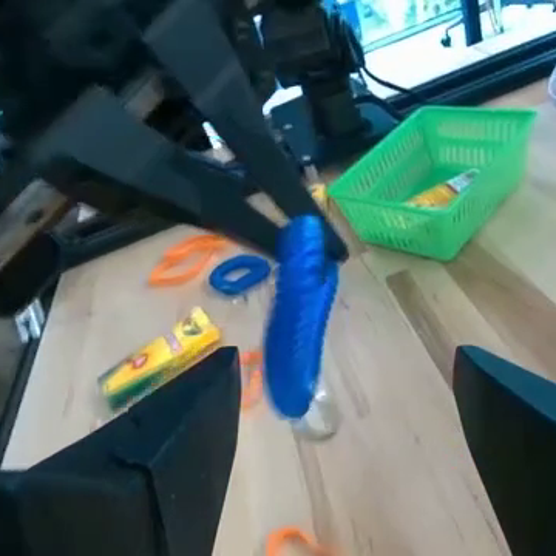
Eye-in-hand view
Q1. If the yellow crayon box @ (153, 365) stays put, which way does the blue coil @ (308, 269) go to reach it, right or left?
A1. left

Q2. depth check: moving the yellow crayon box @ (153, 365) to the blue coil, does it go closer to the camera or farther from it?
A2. closer

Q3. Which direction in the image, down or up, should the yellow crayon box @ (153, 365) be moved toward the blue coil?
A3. up

